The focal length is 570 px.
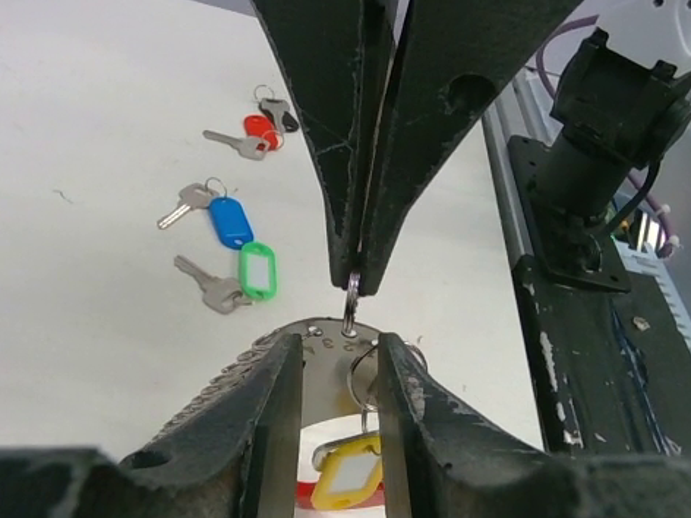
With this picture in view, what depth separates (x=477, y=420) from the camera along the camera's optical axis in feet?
0.288

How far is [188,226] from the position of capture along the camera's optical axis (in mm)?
369

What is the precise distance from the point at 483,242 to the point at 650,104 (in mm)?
144

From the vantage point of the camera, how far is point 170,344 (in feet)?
0.983

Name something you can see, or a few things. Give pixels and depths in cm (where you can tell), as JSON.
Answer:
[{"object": "flat silver plate", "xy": [327, 346], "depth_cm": 15.6}, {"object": "blue tag", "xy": [229, 223], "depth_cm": 37.3}, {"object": "yellow tag", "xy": [347, 471]}, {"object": "green tag", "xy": [256, 271], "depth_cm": 34.8}]

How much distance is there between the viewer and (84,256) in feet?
1.080

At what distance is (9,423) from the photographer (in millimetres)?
249

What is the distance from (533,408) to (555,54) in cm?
54.1

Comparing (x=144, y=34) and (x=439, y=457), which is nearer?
(x=439, y=457)

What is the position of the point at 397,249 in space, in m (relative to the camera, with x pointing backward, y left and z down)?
(-0.402, -0.036, -0.007)

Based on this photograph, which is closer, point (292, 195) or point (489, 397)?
point (489, 397)

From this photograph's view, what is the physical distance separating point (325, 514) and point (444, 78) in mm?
219

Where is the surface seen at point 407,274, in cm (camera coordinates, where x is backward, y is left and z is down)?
(-38.6, -4.2, 1.0)

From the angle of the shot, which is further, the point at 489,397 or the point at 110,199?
the point at 110,199

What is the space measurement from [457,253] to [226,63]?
0.972ft

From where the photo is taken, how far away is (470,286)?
39.2 cm

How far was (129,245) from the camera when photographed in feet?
1.131

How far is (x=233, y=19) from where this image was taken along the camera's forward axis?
2.038 ft
